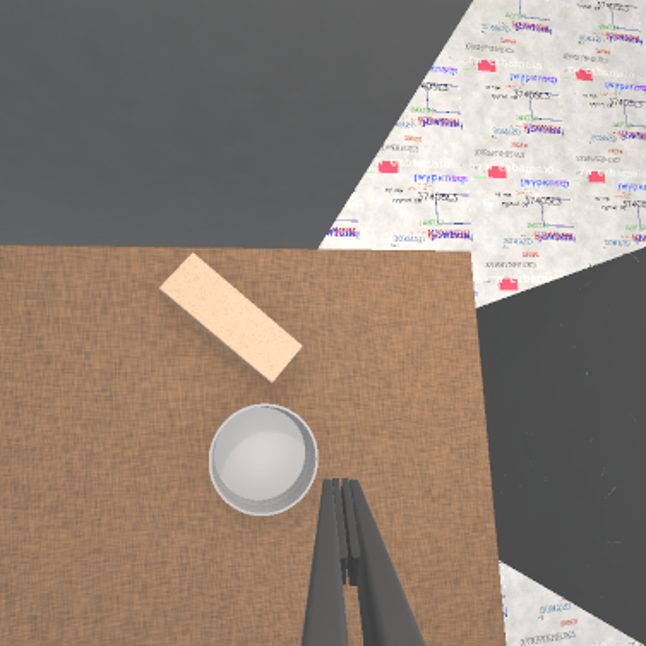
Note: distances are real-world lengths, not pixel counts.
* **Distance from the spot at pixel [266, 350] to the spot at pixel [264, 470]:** 0.123 metres
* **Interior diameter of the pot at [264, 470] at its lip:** 0.096 metres
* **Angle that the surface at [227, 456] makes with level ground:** 0 degrees
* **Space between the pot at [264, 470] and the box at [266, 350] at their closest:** 0.020 metres
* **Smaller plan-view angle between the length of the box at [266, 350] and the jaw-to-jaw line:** 38 degrees
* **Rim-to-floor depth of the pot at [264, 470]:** 0.044 metres
